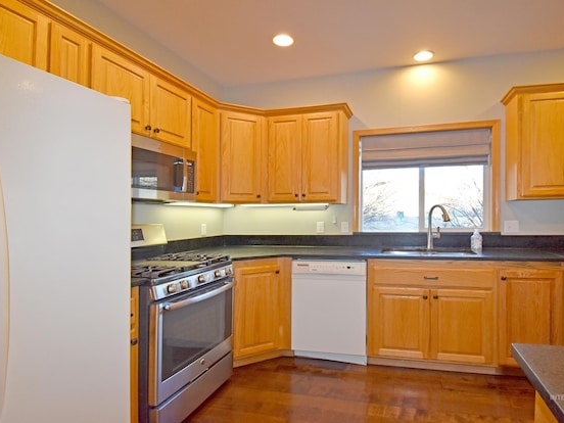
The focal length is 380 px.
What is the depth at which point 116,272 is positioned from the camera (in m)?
1.39

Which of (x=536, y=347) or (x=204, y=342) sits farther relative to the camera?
(x=204, y=342)

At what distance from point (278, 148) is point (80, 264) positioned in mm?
2430

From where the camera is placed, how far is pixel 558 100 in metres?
2.88

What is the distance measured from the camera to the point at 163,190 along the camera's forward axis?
8.14 ft

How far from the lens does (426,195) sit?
11.6 ft

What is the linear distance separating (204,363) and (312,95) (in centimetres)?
261

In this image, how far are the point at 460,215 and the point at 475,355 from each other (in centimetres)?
123

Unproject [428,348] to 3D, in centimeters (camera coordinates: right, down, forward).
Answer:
(112, 105, 289)

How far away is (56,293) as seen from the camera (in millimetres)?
1143

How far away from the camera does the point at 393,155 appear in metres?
3.53

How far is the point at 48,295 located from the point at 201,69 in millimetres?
2885

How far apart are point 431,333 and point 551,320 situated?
815 millimetres

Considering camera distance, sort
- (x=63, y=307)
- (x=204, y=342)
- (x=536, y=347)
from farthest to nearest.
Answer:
1. (x=204, y=342)
2. (x=63, y=307)
3. (x=536, y=347)

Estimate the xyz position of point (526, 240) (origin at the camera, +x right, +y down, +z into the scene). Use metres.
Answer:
(2.09, 0.25, 3.24)

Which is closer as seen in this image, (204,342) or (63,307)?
(63,307)

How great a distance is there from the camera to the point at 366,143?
361 centimetres

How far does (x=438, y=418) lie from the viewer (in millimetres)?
2249

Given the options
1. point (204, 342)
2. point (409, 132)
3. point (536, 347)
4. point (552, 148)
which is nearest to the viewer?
point (536, 347)

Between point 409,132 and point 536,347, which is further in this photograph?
point 409,132

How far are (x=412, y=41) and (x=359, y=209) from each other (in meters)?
1.50

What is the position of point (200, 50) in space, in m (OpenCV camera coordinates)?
(-0.68, -1.34, 3.14)

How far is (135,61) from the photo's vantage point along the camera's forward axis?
2343 mm
